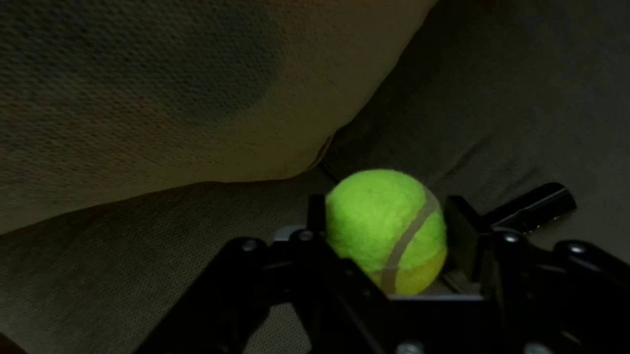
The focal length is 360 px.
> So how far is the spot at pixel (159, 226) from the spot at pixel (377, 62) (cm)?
22.9 cm.
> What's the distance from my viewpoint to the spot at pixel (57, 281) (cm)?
28.7 cm.
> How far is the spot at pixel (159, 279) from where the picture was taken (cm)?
29.8 cm.
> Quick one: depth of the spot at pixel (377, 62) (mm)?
289 mm.
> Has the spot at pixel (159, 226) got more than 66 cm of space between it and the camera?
No.
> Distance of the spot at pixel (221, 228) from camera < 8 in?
No.
